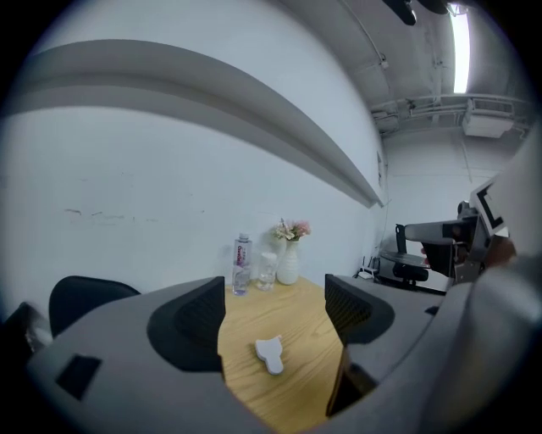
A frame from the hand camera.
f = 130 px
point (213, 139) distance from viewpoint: 40 cm
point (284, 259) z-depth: 53 cm
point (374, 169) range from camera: 135 cm
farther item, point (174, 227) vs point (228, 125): Point (228, 125)
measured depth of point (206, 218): 41 cm
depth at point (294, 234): 51 cm
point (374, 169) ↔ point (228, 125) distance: 177 cm
